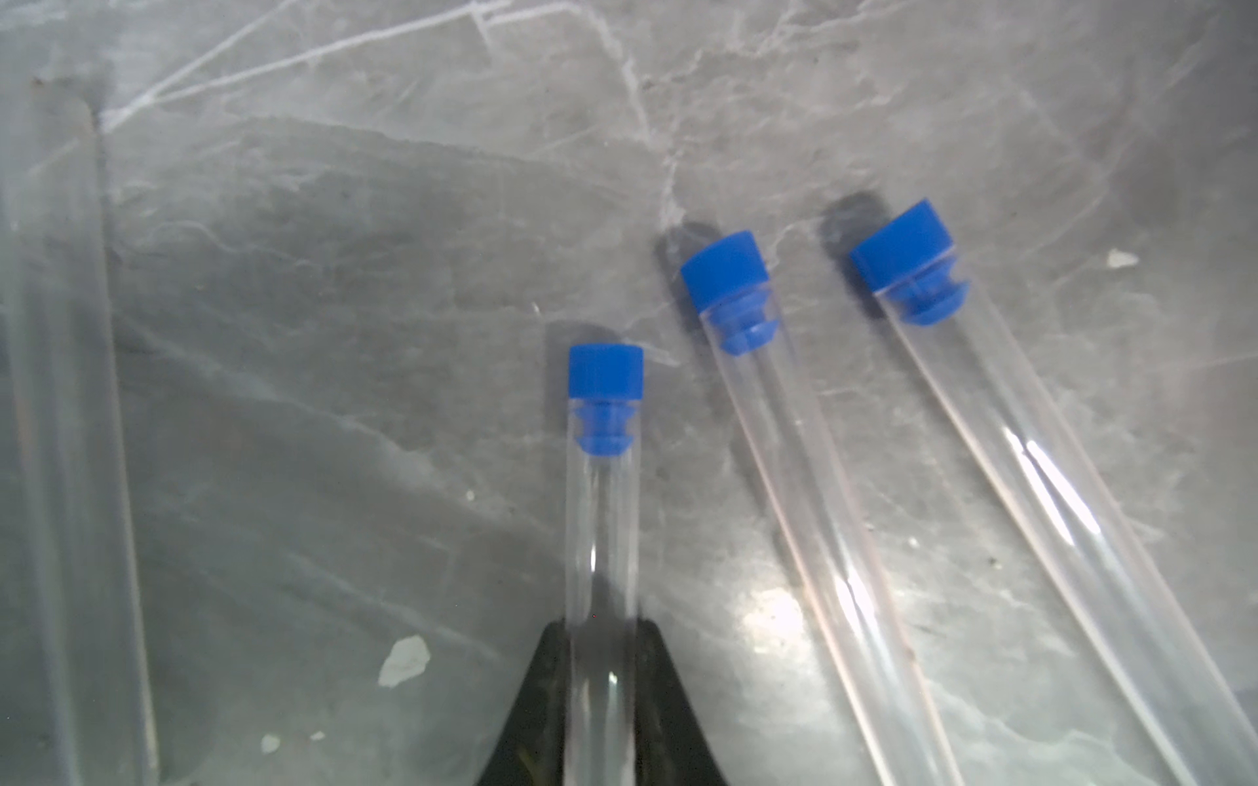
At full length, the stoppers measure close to 0.8 in.
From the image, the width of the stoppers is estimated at 0.5 in.
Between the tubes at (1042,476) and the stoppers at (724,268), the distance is 3.1 in.
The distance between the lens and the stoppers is 3.2 in.
